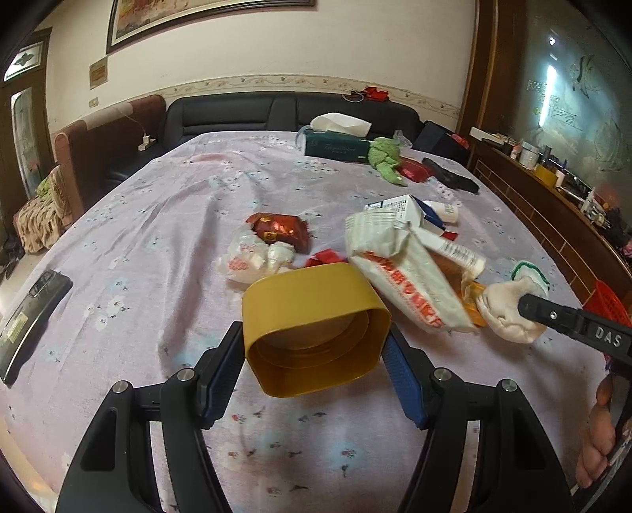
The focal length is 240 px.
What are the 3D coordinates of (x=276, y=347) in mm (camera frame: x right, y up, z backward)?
(-21, -47, -128)

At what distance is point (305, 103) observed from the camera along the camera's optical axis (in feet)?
4.26

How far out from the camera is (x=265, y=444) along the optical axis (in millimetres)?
116

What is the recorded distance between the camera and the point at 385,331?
0.346 feet

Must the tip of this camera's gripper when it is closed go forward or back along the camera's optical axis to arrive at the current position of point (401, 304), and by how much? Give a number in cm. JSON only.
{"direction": "forward", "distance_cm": 3.0}

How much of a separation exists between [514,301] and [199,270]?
0.28m

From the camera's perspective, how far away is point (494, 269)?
0.27 m

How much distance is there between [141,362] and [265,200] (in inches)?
10.26

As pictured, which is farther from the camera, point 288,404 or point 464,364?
point 464,364

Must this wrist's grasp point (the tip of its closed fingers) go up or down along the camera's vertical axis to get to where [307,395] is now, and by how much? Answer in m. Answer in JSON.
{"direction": "down", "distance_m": 0.055}

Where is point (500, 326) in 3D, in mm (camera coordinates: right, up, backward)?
(155, -54, -154)

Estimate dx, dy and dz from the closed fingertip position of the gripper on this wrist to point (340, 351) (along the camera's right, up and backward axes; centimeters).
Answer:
(1.5, -1.5, 0.0)

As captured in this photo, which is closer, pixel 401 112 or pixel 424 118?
pixel 401 112

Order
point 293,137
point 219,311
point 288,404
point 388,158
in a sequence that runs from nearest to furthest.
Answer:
1. point 288,404
2. point 219,311
3. point 388,158
4. point 293,137

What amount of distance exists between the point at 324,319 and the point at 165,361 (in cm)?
12.8

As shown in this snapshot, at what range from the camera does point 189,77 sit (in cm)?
128.3

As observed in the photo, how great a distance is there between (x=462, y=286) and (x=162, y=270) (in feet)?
0.93

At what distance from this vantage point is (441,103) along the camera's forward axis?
1.35 meters

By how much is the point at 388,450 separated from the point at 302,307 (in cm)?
11.9

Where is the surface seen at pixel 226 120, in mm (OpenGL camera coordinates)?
(-577, 935, -1325)

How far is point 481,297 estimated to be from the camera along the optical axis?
17.7 centimetres

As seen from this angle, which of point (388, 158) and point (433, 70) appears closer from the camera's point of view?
point (388, 158)

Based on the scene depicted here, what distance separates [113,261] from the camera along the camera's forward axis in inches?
8.42

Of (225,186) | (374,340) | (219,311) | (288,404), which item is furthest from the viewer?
(225,186)

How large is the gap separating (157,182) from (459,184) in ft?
2.12

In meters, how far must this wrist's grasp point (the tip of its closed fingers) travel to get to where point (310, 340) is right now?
0.009

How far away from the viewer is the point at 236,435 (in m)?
0.12
